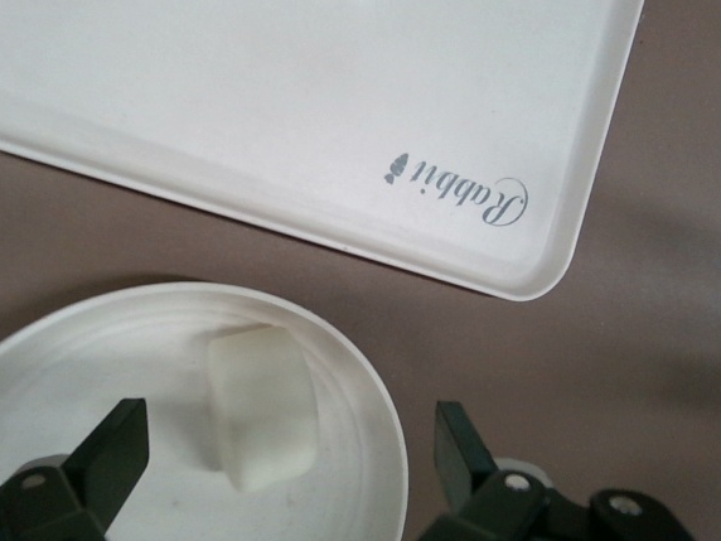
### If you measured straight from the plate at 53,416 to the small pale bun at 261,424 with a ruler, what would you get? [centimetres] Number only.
8.1

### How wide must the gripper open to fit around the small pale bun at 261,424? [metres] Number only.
0.041

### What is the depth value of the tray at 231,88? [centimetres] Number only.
19.9

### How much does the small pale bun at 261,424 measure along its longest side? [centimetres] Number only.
6.0

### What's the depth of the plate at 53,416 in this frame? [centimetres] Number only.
18.7

